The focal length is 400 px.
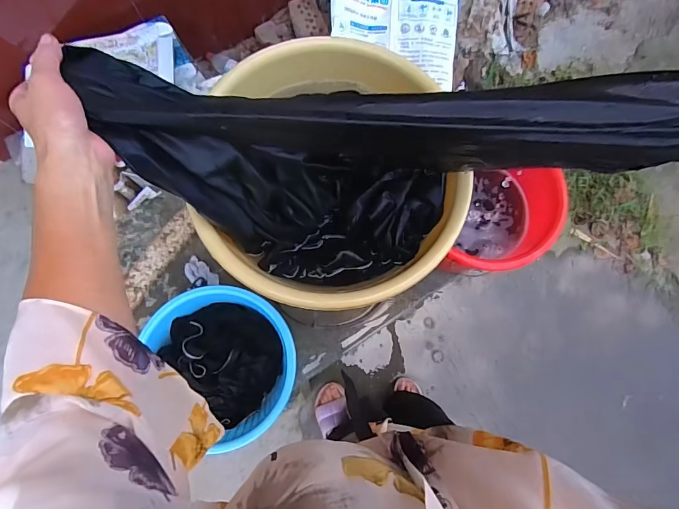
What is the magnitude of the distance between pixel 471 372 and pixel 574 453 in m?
0.602

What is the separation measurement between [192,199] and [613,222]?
1738mm

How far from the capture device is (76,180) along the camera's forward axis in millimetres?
355

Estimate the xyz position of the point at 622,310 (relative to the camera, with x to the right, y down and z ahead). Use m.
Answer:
(1.172, 0.231, 1.656)

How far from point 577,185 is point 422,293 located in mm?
980

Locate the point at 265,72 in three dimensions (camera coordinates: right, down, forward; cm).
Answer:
(-10.6, -26.3, 58.9)

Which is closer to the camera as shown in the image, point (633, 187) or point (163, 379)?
point (163, 379)

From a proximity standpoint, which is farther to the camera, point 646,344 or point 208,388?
point 646,344

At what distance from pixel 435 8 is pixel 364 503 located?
119.2 centimetres

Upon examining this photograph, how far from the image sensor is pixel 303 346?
1.053m

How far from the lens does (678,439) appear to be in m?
1.517

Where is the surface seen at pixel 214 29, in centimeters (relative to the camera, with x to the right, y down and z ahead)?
(-48.9, -88.4, 160.4)

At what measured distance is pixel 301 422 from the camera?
139.5 cm

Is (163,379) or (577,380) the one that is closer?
(163,379)

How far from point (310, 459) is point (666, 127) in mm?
427

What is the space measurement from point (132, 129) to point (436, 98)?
0.299 meters

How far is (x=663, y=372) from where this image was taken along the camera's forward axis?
162.6 centimetres

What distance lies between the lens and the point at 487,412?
1.647 metres

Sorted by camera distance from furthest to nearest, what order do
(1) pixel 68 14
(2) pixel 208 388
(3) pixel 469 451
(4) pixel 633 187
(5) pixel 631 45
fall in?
(5) pixel 631 45
(4) pixel 633 187
(1) pixel 68 14
(2) pixel 208 388
(3) pixel 469 451

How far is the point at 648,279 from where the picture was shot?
1642mm

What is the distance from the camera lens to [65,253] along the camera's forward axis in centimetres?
34.6

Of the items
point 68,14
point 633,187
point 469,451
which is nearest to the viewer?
point 469,451

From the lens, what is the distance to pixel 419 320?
1.532 metres
